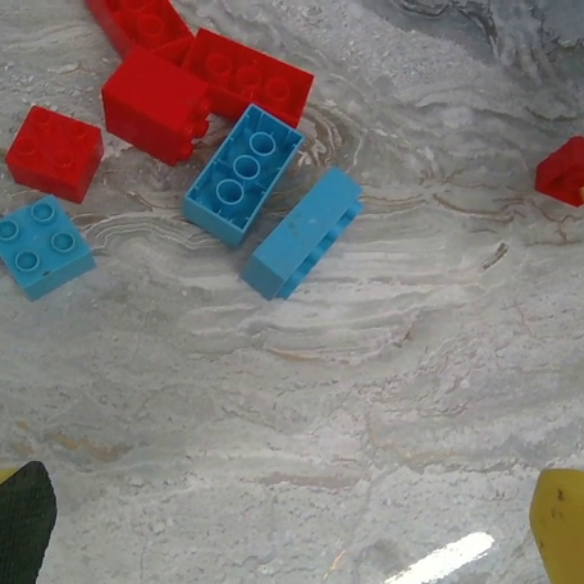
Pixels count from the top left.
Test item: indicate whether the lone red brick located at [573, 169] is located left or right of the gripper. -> right
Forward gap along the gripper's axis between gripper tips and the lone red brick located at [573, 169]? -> 9.0 inches
